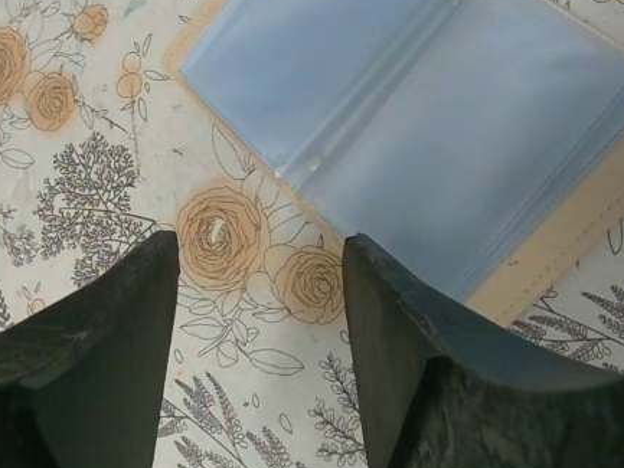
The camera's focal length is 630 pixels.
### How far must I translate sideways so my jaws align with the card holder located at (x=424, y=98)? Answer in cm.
right: 5.3 cm

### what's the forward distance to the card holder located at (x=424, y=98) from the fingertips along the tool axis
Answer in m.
0.066 m

